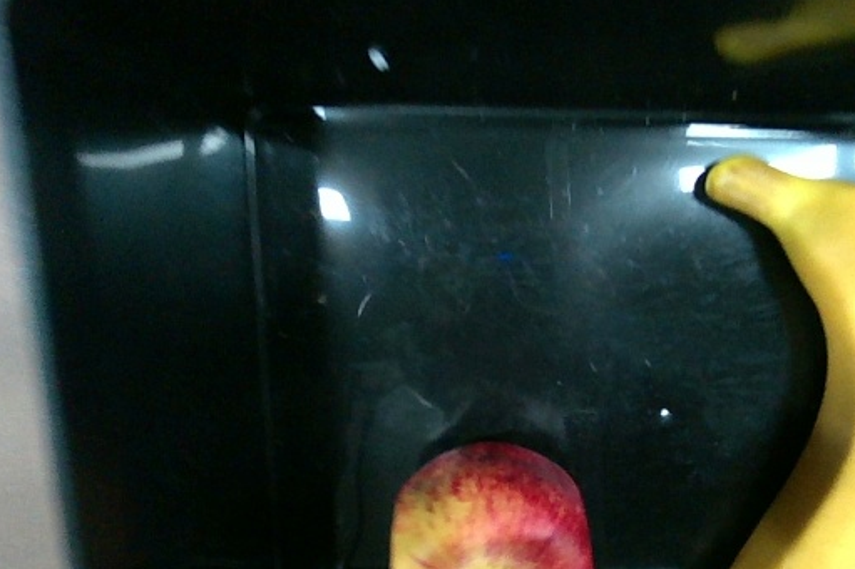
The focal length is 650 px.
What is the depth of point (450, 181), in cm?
22.6
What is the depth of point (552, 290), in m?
0.234
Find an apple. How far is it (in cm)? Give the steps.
Position in the image: (494, 561)
Edges: (390, 563), (593, 563)
Size in the image = 593 - 390 = 203 px
Real size ~ 6.0 cm
Depth = focal length * real size / size in the image = 650 * 6.0 / 203 = 19.2 cm
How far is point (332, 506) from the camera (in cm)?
25.3
